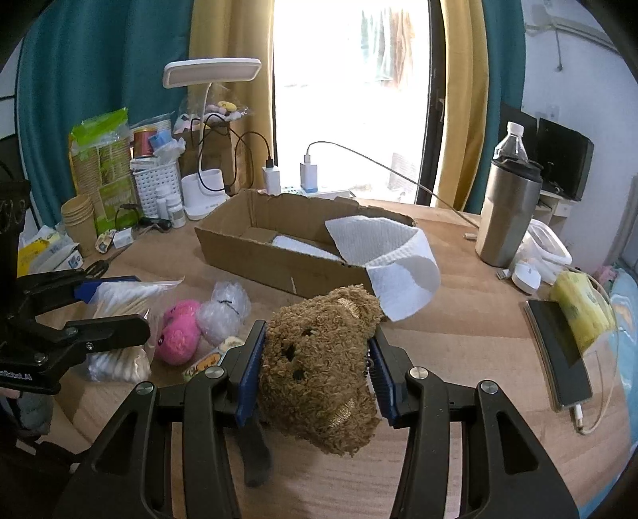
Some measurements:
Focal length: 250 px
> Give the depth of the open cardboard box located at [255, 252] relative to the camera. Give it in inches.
Around 10.0 in.
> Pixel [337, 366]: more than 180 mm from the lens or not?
no
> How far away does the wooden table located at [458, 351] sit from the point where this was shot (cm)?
I'd estimate 20.5 cm.
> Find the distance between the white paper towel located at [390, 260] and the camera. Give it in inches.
Roughly 8.0 in from the viewpoint.
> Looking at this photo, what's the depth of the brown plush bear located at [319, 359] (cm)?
Roughly 8.5 cm.
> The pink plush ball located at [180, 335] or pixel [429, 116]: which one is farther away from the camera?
It's pixel [429, 116].
